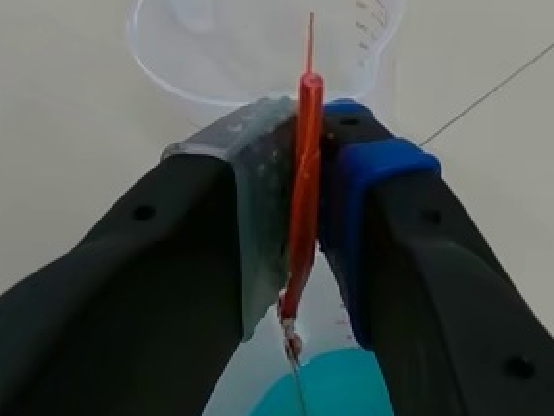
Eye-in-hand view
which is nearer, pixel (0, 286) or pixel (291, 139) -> That would be pixel (291, 139).
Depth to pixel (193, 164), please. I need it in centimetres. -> Maybe 10 cm.
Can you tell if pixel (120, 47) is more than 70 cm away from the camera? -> No
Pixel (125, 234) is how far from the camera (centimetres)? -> 9 cm.
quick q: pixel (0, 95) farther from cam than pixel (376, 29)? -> Yes
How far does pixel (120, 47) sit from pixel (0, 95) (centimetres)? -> They're about 6 cm apart.
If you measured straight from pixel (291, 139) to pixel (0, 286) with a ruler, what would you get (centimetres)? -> That's roughly 23 cm.
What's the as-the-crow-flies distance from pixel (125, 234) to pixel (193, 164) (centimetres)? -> Around 2 cm.
